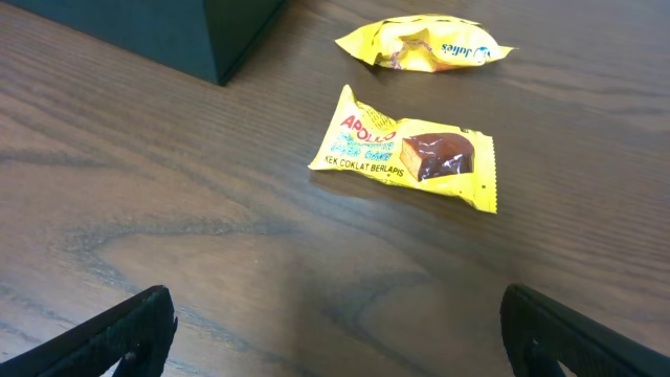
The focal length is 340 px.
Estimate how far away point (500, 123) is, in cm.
24.9
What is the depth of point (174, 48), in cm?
21.0
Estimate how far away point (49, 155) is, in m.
0.189
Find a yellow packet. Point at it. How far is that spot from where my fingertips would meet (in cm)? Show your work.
Where the fingertips would meet: pixel (331, 311), depth ≈ 9.5 cm
Yellow packet: pixel (422, 155), depth ≈ 19.4 cm
Forward = object depth − fingertip depth = 19.4 − 9.5 = 9.9 cm
Right of the fingertips ≈ 5.2 cm
Down from the fingertips ≈ -5.3 cm
Straight-line distance = √(forward² + right² + down²) = √(9.9² + 5.2² + (-5.3)²) = 12.4 cm
